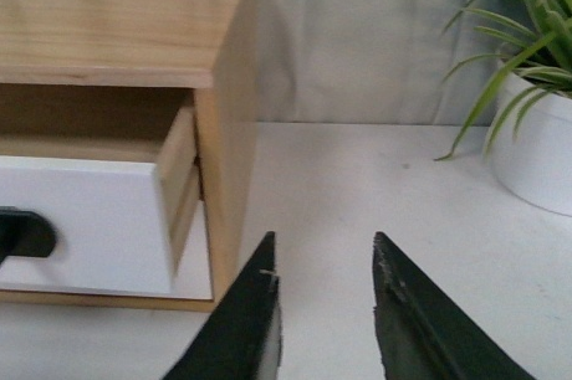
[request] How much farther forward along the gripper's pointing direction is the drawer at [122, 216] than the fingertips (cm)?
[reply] 10.1 centimeters from the fingertips.
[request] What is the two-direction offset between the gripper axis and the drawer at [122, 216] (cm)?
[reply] You'd move 7.8 centimeters to the left and 7.7 centimeters down.
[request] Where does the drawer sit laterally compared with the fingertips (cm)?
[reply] 7.8 centimeters to the left or so.
